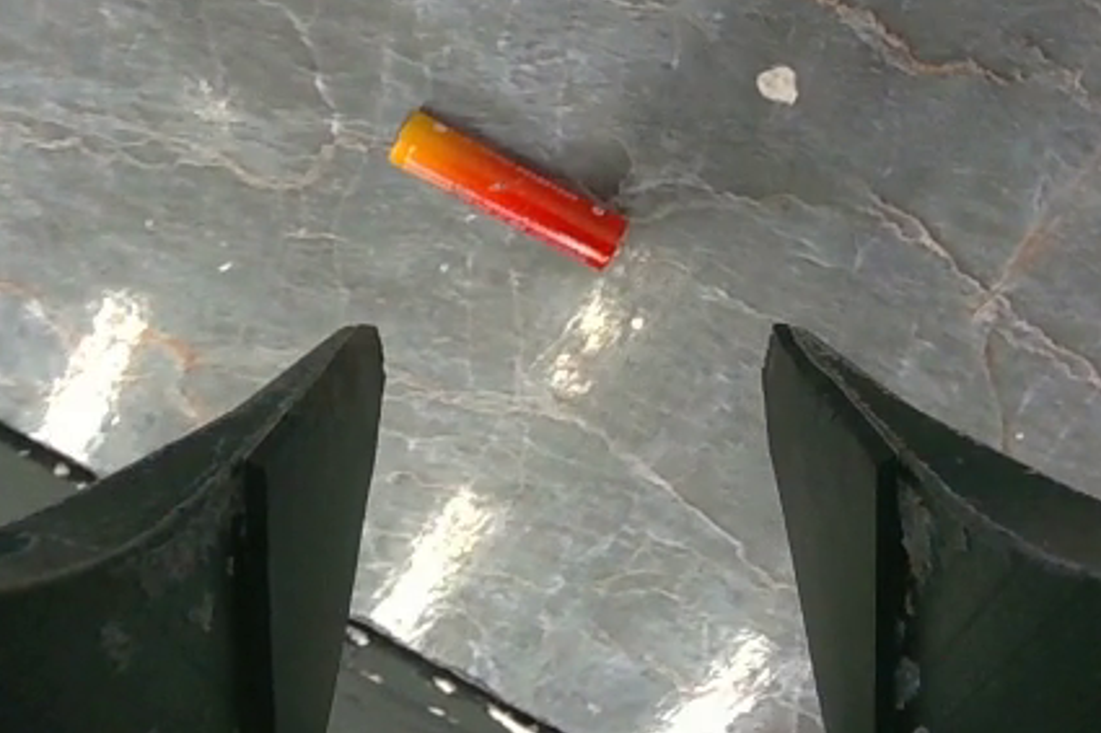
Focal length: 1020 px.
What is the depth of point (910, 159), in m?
0.174
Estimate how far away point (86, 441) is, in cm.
21.6
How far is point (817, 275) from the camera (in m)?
0.183
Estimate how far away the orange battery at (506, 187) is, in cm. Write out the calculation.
Physical size ≈ 4.2 cm
Opposite edges: (401, 134), (617, 245)
Apparent size = sqrt((617 - 401)^2 + (245 - 134)^2) = 243 px
Distance from the camera = focal length * physical size / apparent size = 1020 * 4.2 / 243 = 17.6 cm
